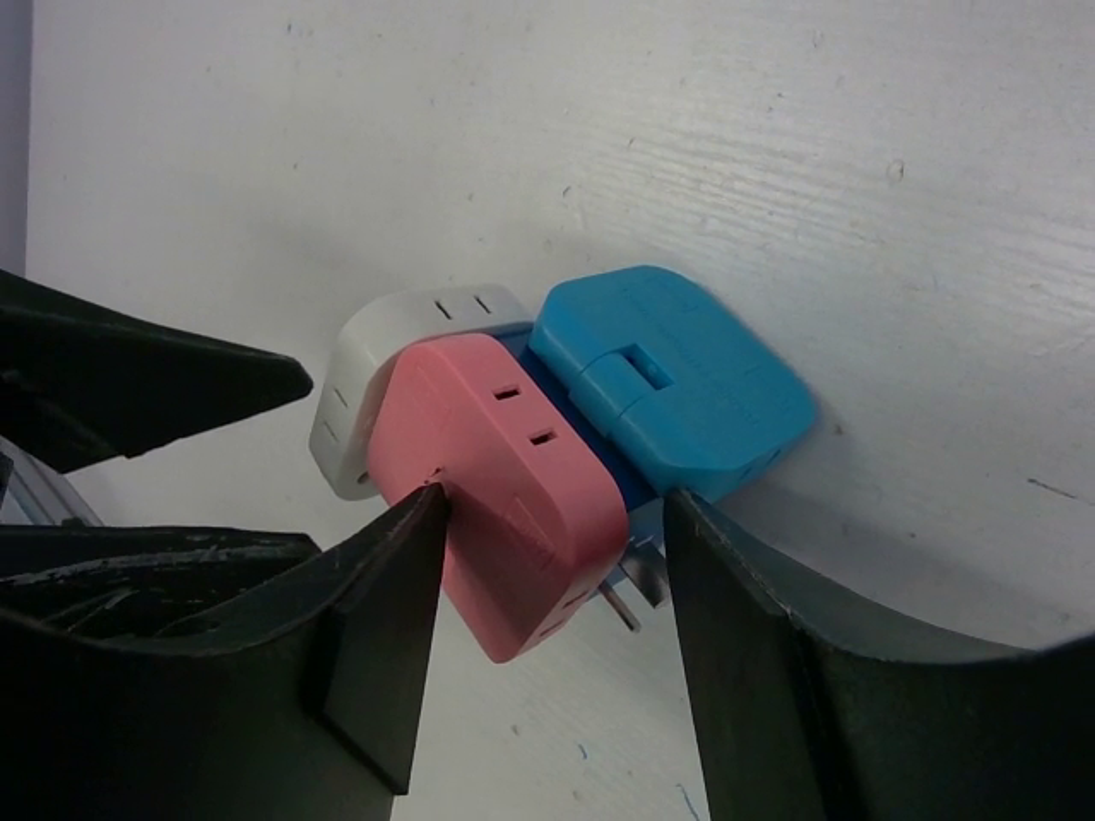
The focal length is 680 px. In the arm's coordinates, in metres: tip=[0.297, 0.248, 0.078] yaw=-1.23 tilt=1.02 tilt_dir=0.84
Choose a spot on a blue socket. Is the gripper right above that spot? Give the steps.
Blue socket: pixel (678, 377)
Spot straight below the gripper: (555, 502)
Offset right in the picture ≈ 0.016 m
Offset up in the picture ≈ 0.028 m
Picture right, in the arm's axes = (cos(yaw), sin(yaw)) = (cos(-1.23), sin(-1.23)) = (0.334, -0.942)
Picture up, in the arm's axes = (-sin(yaw), cos(yaw)) = (0.942, 0.334)
Move = offset right * picture right + offset up * picture up = 0.016 * (0.334, -0.942) + 0.028 * (0.942, 0.334) = (0.032, -0.006) m
New position = tip + move = (0.297, 0.248) + (0.032, -0.006) = (0.329, 0.242) m
Length of the move = sqrt(0.032^2 + (-0.006)^2) = 0.033 m
Lined up (within 0.02 m)? 0.033 >= 0.02, so no
